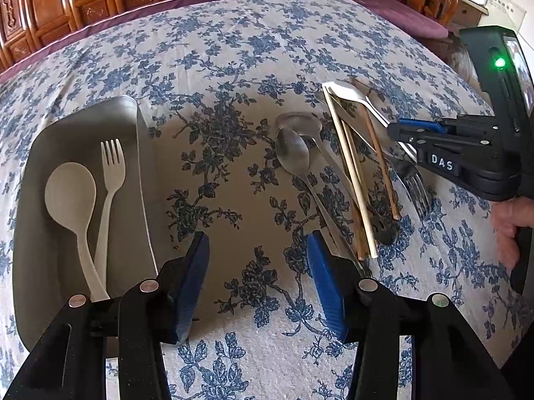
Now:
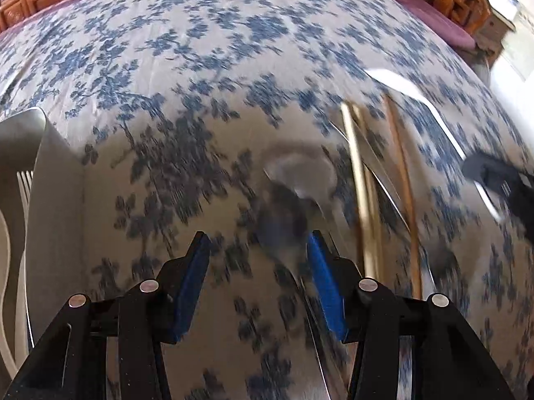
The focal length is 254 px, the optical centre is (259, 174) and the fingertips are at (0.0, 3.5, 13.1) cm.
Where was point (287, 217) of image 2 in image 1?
[296, 151]
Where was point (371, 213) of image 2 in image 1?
[350, 150]
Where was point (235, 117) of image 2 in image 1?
[253, 102]
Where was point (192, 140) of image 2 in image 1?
[227, 117]
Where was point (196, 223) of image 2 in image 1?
[238, 160]
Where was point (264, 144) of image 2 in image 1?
[275, 114]
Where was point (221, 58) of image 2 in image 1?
[236, 68]
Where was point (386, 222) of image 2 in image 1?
[362, 152]
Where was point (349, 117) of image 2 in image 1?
[328, 95]
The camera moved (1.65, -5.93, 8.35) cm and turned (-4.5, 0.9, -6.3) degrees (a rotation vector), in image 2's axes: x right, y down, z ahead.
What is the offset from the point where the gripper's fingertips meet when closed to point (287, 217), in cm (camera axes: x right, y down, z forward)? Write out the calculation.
Same point in image 1: (296, 151)
Lens distortion: small
Without the rotation = (296, 151) rotated by (4.5, -0.9, 6.3) degrees = (296, 135)
Parallax in y = 135 - 217 = -82 px
Pixels from centre = 135 - 174 = -39 px
Depth = (focal length × move down - pixels from centre × move ahead) / parallax = (254 × (-5.93) - (-39) × 8.35) / (-82) = (-1506.22 - (-325.65)) / (-82) = -1180.57 / (-82) = 14.4 cm
Right of the camera = (x - centre x) × depth / focal length = (287 - 259) × 14.4 / 254 = 1.6 cm
Down from the camera = (y - centre y) × depth / focal length = (217 - 174) × 14.4 / 254 = 2.4 cm
From the fingertips = (right, down, depth) - fingertips = (1.6, 2.4, 14.4) - (0.0, 3.5, 13.1) = (1.6, -1.1, 1.3) cm
Between the fingers? no
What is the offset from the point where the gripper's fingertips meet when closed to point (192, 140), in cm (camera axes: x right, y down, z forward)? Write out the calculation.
Same point in image 1: (227, 117)
Lens distortion: small
Without the rotation = (227, 117) rotated by (4.5, -0.9, 6.3) degrees = (230, 92)
Parallax in y = 92 - 140 = -48 px
Pixels from centre = 92 - 174 = -82 px
Depth = (focal length × move down - pixels from centre × move ahead) / parallax = (254 × (-5.93) - (-82) × 8.35) / (-48) = (-1506.22 - (-684.7)) / (-48) = -821.52 / (-48) = 17.1 cm
Right of the camera ≈ -4.7 cm
Down from the camera ≈ -2.3 cm
From the fingertips = (right, down, depth) - fingertips = (-4.7, -2.3, 17.1) - (0.0, 3.5, 13.1) = (-4.7, -5.8, 4.0) cm
Between the fingers? no
